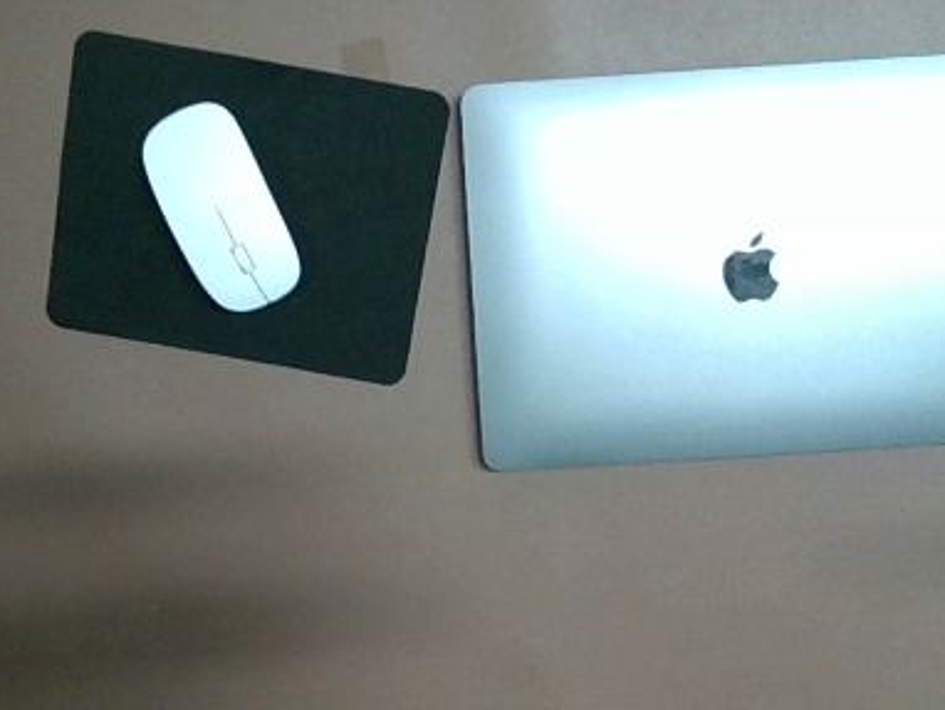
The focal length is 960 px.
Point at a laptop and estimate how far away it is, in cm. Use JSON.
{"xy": [745, 260], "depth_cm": 52.7}
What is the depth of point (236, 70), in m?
0.52
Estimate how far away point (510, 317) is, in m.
0.54
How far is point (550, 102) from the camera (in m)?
0.51
